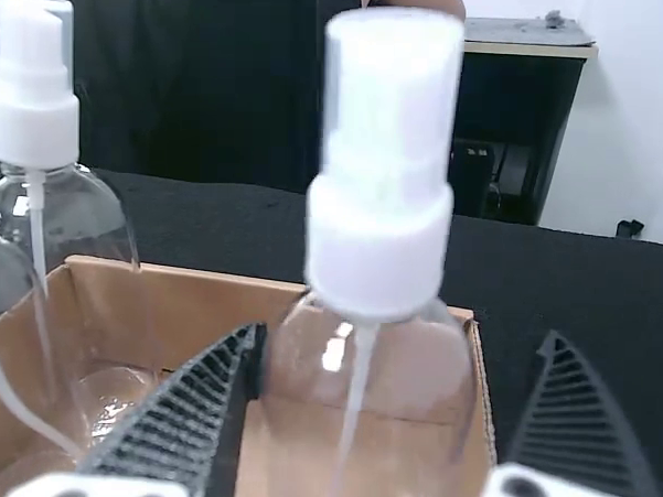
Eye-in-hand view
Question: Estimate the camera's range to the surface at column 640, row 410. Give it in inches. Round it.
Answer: ~8 in.

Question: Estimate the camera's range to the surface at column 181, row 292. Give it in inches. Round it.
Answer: ~8 in.

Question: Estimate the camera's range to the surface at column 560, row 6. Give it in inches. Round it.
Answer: ~55 in.

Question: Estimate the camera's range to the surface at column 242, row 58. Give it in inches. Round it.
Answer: ~23 in.

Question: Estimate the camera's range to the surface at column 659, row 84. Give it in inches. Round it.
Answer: ~51 in.

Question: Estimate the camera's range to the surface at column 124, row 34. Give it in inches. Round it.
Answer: ~22 in.

